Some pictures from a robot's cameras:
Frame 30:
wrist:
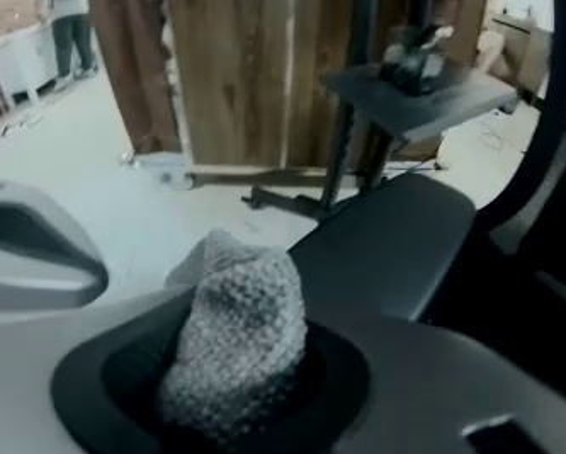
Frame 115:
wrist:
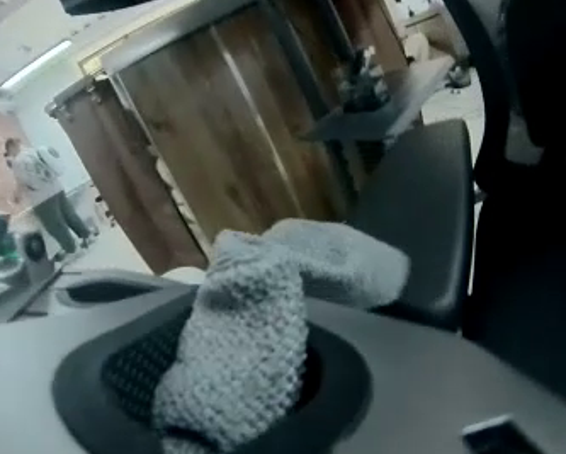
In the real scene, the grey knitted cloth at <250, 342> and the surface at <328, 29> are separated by 87.3 cm, point to point.
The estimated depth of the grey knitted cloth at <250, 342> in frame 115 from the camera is 8.0 cm.
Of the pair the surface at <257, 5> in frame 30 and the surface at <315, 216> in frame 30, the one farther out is the surface at <315, 216> in frame 30.
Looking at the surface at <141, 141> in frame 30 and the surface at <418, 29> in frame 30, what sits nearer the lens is the surface at <418, 29> in frame 30.
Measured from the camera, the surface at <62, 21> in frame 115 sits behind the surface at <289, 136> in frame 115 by 87.8 cm.
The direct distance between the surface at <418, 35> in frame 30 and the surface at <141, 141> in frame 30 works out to 97.1 cm.
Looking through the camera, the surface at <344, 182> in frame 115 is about 74.5 cm away.
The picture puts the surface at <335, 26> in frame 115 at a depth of 64.6 cm.
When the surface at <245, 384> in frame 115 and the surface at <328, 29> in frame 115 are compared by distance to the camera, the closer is the surface at <245, 384> in frame 115.
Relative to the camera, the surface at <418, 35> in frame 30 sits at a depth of 36.3 cm.
